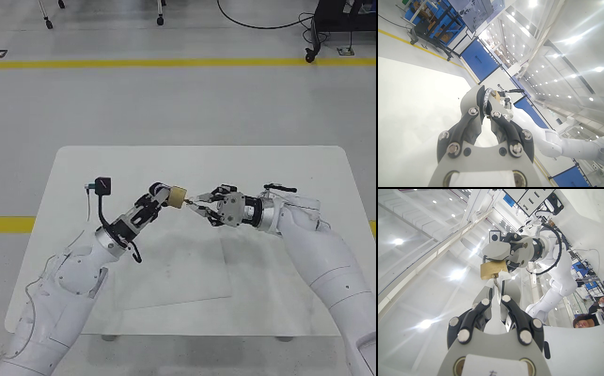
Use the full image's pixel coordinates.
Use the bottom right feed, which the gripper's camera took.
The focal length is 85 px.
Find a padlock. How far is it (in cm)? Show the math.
Position in the image: (492, 269)
Opposite edges: (480, 273), (506, 265)
Apparent size = √((506 - 480)² + (273 - 265)²) = 27 px
Physical size ≈ 4.7 cm
Distance = focal length · physical size / apparent size = 85 · 4.7 / 27 = 14.8 cm
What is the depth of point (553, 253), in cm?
28.7
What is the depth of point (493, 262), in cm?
15.4
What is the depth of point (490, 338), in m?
0.066
